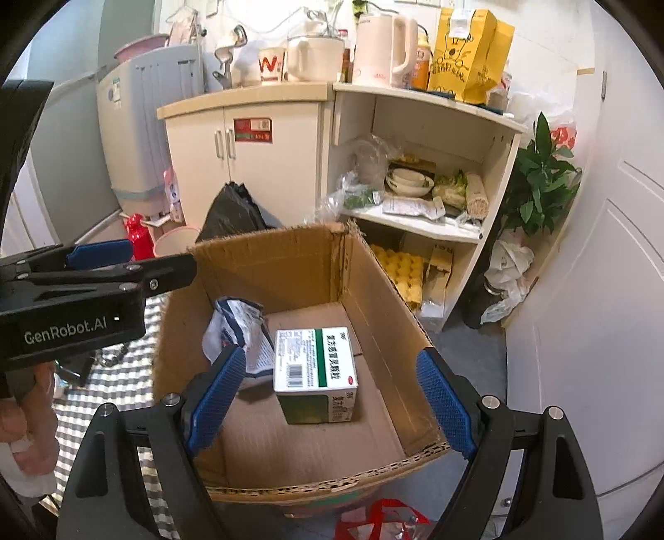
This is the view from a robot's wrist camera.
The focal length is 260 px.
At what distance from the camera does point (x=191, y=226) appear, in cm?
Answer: Approx. 104.2 cm.
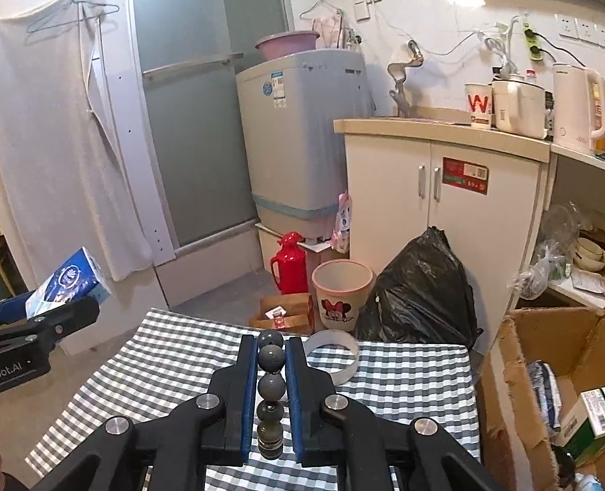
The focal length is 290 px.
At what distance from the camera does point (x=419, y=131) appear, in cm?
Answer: Approx. 77.7 cm.
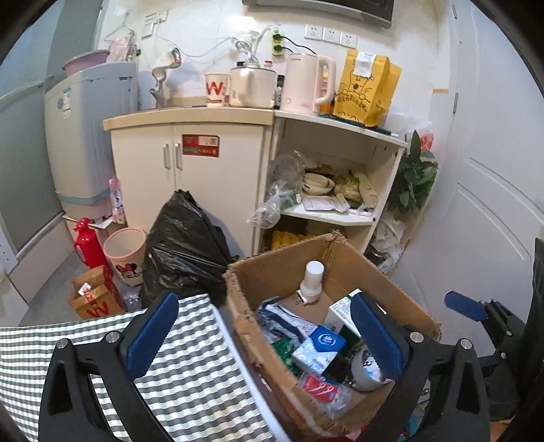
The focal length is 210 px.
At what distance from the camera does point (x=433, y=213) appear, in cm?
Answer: Approx. 77.2 cm.
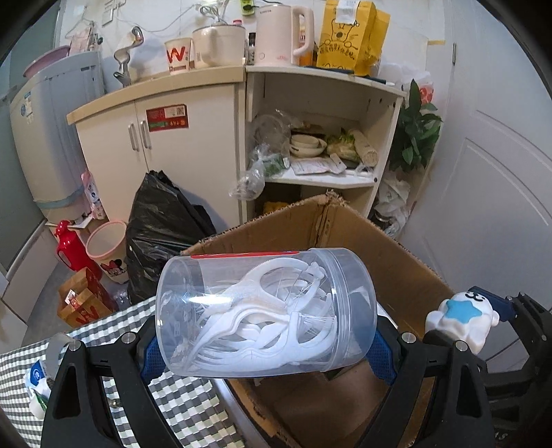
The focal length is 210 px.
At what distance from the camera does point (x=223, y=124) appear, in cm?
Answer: Approx. 54.2 cm.
